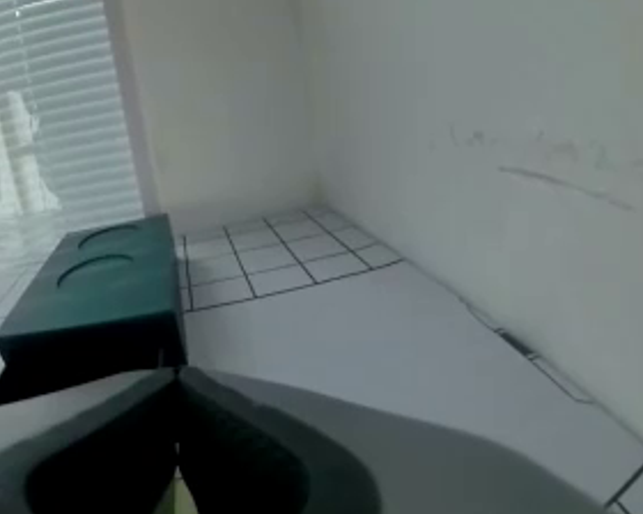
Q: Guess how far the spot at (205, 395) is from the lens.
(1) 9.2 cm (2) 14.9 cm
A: 1
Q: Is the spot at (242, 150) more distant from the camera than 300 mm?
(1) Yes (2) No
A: 1
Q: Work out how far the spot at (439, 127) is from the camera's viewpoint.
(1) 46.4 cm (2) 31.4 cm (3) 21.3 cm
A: 2
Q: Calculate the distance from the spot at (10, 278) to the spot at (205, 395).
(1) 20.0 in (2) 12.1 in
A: 1
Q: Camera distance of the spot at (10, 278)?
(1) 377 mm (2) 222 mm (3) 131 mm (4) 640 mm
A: 1
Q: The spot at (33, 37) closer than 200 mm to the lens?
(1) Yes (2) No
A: 2
